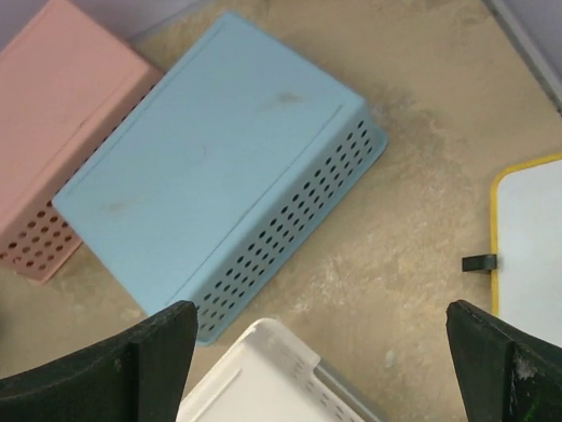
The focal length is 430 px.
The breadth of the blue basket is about 10.3 inches.
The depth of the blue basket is 15.0 inches.
